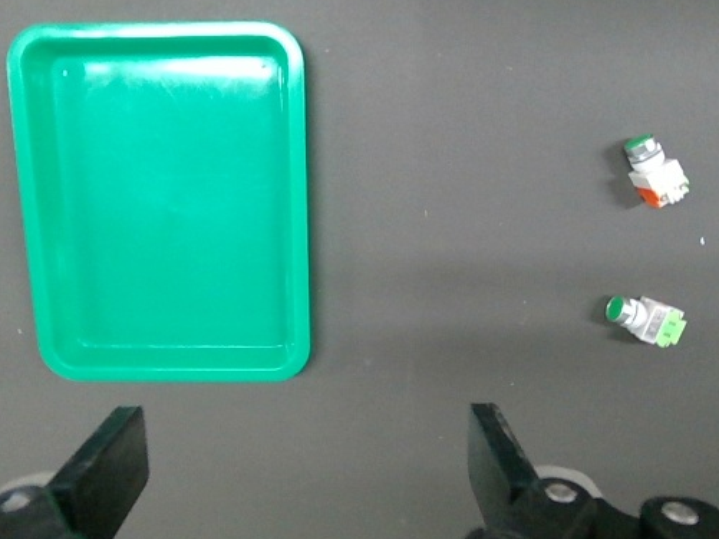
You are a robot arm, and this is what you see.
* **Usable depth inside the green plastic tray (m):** 0.03
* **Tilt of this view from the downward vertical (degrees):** 14
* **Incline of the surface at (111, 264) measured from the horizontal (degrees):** 0
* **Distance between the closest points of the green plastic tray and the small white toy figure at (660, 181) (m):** 0.29
